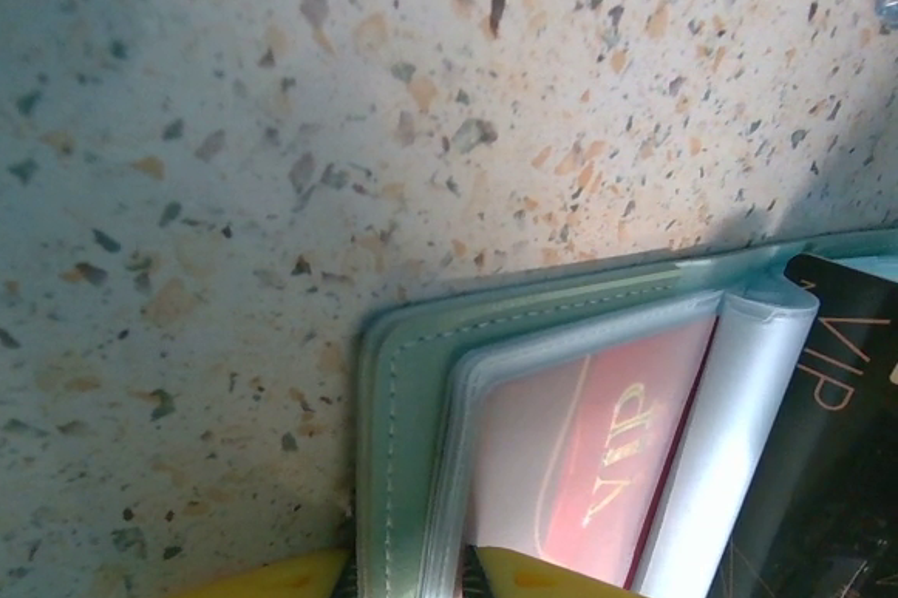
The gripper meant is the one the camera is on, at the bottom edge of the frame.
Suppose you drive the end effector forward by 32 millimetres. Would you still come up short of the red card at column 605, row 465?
no
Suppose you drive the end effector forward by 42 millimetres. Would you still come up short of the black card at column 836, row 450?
no
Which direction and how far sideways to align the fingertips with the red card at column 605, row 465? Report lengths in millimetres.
Probably 33 millimetres right.
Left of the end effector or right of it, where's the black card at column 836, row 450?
Going by the photo, right.
